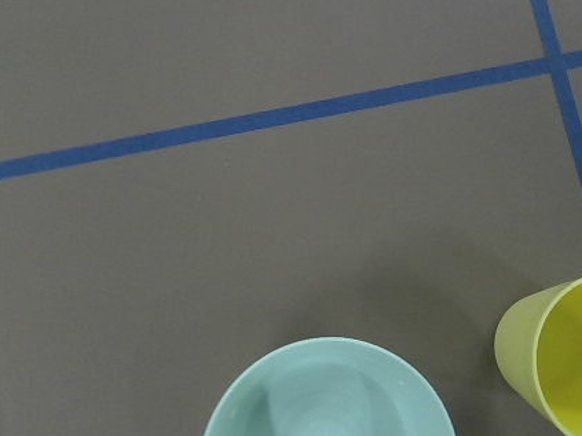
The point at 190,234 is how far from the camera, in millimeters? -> 349 millimeters.
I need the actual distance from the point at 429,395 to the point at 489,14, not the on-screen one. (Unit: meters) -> 0.218 meters.
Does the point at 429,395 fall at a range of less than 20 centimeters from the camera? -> No.
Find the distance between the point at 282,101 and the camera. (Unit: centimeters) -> 35.8 centimeters.
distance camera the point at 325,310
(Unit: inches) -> 13.5 inches.
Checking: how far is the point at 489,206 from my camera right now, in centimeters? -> 35.0 centimeters.
